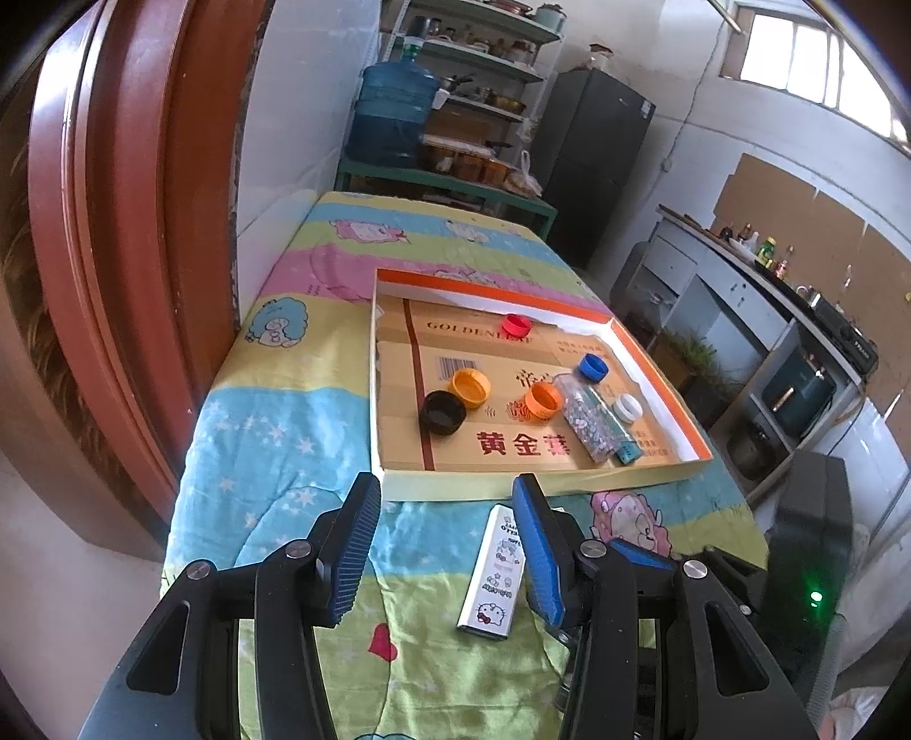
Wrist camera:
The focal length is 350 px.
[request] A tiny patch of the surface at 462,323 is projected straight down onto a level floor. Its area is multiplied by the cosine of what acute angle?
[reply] 1 degree.
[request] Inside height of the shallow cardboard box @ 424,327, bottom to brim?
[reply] 2.5 cm.
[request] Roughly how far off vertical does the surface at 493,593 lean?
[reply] 88 degrees.
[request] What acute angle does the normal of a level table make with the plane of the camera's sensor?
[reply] 37 degrees.
